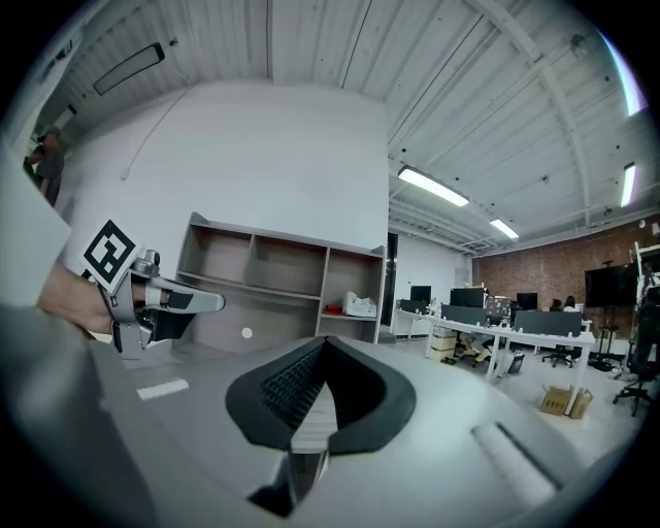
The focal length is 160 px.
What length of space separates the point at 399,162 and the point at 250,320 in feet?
8.123

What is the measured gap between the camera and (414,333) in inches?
144.28

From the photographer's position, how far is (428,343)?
246.6 centimetres

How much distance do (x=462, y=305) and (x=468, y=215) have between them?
1980mm

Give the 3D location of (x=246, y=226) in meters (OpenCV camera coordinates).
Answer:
(-0.405, -0.175, 0.701)

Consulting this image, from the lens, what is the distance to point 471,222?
2.773 metres

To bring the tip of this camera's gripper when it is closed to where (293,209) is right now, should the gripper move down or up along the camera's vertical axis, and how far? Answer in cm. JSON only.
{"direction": "up", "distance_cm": 31.8}

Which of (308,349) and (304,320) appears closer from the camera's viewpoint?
(308,349)

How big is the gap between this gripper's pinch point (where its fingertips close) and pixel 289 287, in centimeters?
62.2

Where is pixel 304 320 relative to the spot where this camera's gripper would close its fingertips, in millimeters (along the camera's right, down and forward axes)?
(-110, 219, 591)

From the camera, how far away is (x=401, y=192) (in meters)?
2.482

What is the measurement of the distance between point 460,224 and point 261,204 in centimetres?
413.9

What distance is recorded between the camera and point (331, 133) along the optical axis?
2.856ft

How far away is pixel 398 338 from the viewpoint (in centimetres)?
358.8

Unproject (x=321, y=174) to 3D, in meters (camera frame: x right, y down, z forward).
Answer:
(-0.048, -0.493, 0.811)

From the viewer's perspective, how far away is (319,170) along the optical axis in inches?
31.97

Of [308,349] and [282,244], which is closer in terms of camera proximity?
[308,349]

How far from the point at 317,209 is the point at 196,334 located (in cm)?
88.3

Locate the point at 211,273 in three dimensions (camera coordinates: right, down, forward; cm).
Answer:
(-56.1, 5.6, 63.9)

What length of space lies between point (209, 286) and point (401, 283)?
3998 millimetres

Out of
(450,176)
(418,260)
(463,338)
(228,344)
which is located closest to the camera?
(228,344)

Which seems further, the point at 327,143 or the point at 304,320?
the point at 327,143

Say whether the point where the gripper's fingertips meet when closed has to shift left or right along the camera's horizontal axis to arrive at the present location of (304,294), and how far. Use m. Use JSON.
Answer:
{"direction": "left", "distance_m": 0.100}

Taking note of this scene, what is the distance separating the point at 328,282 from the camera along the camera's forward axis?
738mm

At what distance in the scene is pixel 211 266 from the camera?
64.1 centimetres

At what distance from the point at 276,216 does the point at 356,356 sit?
76.8 centimetres

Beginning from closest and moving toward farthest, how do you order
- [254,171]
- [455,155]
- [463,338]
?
[254,171] < [455,155] < [463,338]
